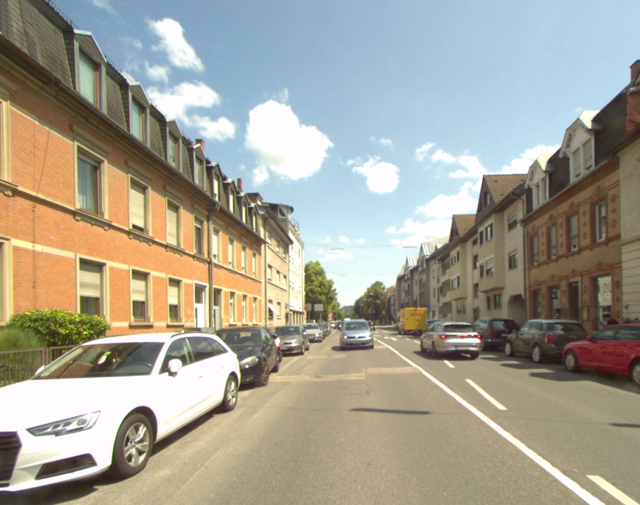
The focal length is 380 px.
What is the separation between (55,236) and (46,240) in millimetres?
290

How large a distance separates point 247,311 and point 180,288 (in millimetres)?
9284

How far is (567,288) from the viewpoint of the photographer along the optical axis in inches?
728

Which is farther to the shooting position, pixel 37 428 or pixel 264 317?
pixel 264 317

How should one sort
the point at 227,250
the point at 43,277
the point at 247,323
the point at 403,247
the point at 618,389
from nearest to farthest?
the point at 618,389
the point at 43,277
the point at 227,250
the point at 247,323
the point at 403,247

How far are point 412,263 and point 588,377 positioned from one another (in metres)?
62.7

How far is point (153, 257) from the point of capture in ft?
51.8

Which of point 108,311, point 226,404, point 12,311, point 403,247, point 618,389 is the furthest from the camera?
point 403,247

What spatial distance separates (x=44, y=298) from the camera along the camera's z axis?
1069 cm

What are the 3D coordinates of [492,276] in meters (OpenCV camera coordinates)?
(13.59, 1.81, 29.06)

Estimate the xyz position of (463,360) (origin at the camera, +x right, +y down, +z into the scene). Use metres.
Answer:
(5.78, 4.28, 14.43)

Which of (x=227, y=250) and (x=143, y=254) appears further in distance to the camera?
(x=227, y=250)

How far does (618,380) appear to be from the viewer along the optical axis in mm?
7931

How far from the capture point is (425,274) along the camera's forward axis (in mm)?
59488

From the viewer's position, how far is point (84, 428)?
3511 mm

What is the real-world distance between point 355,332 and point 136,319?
989 centimetres

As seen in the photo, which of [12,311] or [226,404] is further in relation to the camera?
[12,311]

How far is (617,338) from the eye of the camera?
27.1 feet

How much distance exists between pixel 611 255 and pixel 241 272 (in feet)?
65.9

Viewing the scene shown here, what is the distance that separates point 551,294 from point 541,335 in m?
8.11

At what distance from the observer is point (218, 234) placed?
22607mm

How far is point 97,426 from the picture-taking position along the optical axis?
11.7 ft

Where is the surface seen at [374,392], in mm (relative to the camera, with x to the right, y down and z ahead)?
(1280, 3235, 8430)
